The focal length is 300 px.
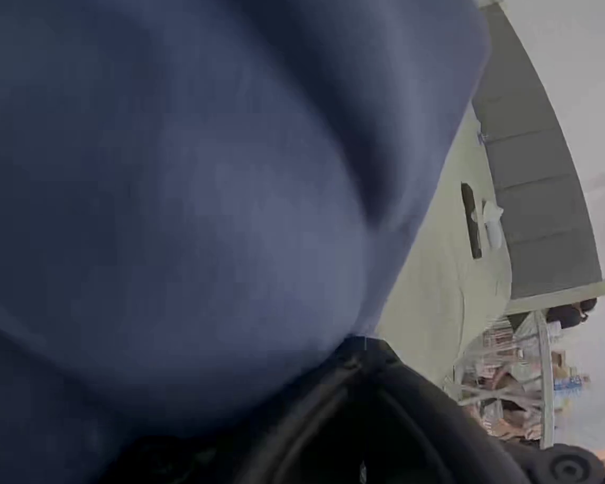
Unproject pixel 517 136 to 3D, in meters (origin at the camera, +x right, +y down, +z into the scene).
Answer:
(0.639, -0.318, 0.702)

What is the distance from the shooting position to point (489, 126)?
0.757 metres

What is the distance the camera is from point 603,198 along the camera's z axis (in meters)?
2.758

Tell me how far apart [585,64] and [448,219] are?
1.832m

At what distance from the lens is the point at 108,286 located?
2.47 inches

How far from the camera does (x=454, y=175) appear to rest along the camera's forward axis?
453 mm

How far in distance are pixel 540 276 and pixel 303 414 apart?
858 mm

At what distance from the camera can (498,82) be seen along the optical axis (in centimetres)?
74.6

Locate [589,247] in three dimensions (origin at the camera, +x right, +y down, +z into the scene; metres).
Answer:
(0.761, 0.036, 0.548)

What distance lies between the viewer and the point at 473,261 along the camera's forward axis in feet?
1.593

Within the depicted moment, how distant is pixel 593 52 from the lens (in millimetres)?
866

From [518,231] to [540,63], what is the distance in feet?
4.139

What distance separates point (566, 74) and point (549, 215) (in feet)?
4.488

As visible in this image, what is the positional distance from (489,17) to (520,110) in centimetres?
47.1

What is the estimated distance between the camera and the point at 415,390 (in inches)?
2.81

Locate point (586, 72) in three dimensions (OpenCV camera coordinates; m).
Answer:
(1.674, -1.033, 1.026)

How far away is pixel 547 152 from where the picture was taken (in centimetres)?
64.2
